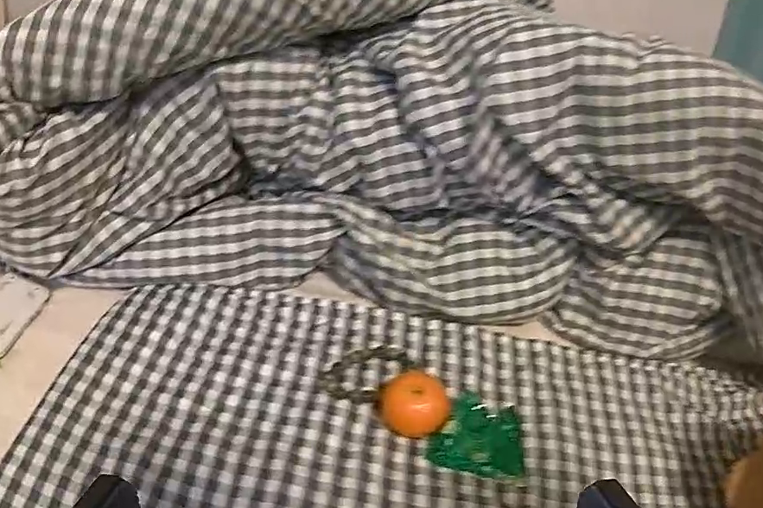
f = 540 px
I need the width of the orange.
Approx. 5.9 cm.
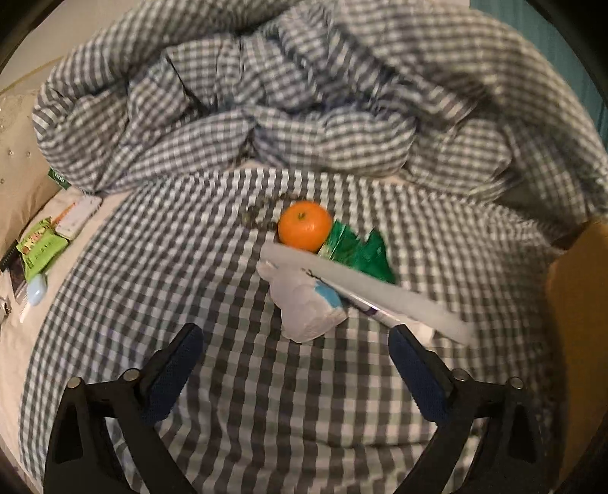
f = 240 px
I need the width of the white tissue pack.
Approx. 4.1 cm.
